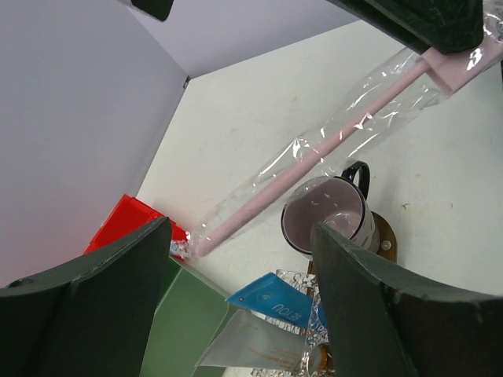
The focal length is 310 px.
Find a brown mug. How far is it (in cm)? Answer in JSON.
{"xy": [332, 200], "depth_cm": 36.1}
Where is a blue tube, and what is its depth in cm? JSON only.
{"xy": [269, 296], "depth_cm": 24.9}
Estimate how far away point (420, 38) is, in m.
0.125
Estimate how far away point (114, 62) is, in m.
0.742
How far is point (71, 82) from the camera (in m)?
0.661
